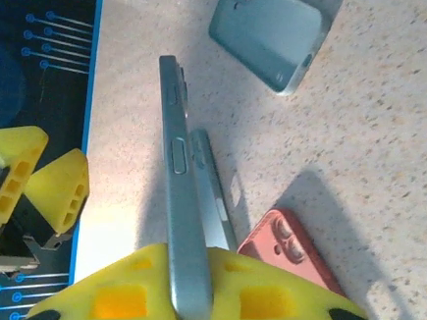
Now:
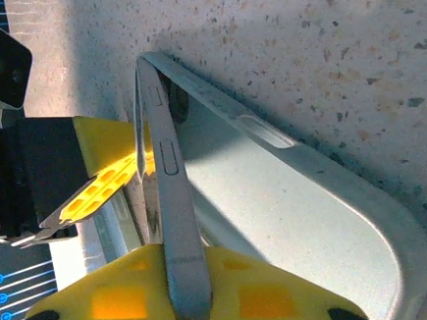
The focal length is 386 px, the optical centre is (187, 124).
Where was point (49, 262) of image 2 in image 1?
[65, 275]
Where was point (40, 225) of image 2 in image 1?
moved
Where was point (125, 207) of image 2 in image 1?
[213, 172]
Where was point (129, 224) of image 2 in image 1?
[215, 182]
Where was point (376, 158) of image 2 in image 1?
[397, 96]
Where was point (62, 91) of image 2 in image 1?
[157, 106]
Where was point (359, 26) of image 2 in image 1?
[394, 45]
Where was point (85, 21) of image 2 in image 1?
[206, 55]
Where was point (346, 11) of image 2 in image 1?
[389, 40]
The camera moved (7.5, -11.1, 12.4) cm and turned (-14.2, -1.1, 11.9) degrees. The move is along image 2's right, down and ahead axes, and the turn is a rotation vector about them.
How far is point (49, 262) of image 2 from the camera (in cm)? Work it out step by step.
Match in image 1: (65, 275)
Lens distortion: small
With the camera's turn undone = (65, 275) rotated by (14.2, 1.1, -11.9) degrees = (103, 192)
Disparity in y = 192 - 262 = -70 px
Pixels from centre = 192 - 124 = 68 px
Depth = (focal length * move down - pixels from centre * move ahead) / disparity = (386 * (-11.1) - 68 * 12.4) / (-70) = (-4284.6 - 843.2) / (-70) = -5127.8 / (-70) = 73.3 cm
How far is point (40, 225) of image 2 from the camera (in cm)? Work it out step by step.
Match in image 1: it moved, so can't triangulate
Estimated depth: about 19.3 cm
